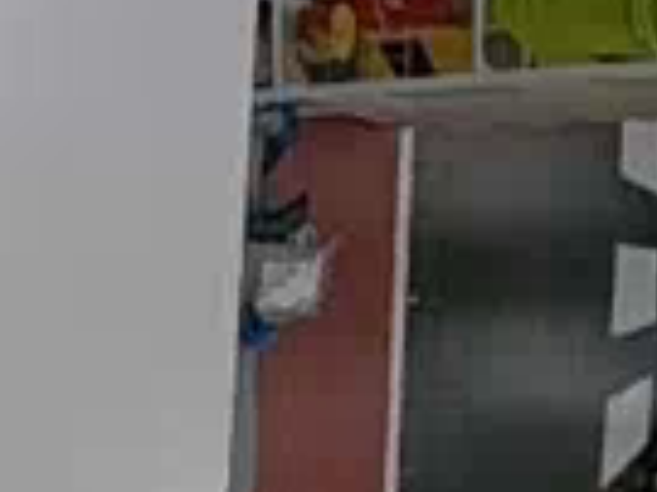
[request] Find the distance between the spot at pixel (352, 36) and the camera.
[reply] 1.51 m.
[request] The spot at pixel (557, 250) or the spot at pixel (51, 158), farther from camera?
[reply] The spot at pixel (557, 250).
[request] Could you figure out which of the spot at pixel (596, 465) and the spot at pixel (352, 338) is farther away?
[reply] The spot at pixel (596, 465).
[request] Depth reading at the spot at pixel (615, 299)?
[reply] 6.61 m.
